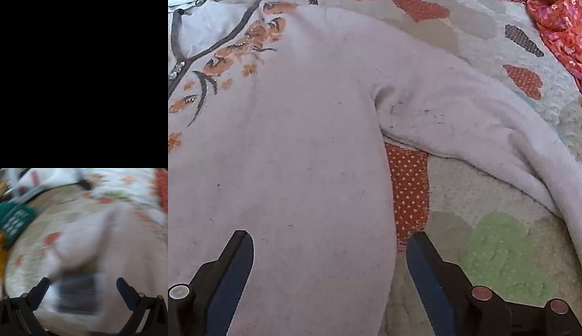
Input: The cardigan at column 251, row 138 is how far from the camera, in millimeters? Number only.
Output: 190
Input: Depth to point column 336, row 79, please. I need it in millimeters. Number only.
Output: 228
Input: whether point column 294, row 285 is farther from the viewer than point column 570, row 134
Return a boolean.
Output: false
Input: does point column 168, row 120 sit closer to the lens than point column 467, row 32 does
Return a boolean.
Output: true
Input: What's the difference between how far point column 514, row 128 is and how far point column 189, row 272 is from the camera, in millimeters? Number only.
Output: 123
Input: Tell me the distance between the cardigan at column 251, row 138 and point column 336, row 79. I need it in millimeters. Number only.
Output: 86
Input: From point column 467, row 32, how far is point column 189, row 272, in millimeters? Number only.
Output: 400
